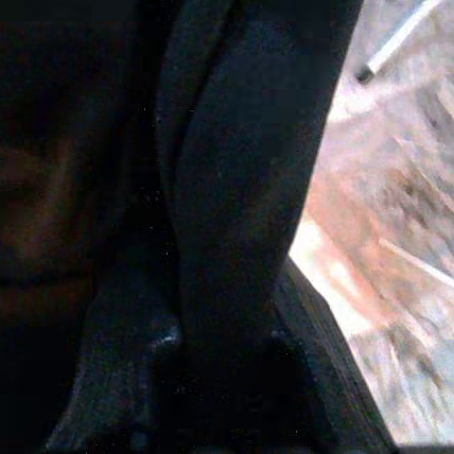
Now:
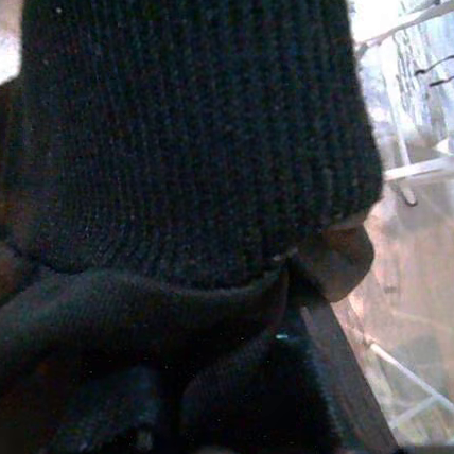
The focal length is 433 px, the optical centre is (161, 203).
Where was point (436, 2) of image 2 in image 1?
out of view
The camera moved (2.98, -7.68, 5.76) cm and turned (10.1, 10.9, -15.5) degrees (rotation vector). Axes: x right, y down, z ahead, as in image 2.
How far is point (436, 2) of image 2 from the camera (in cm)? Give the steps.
Match in image 1: out of view, so can't triangulate
Depth by eye ≈ 85.4 cm
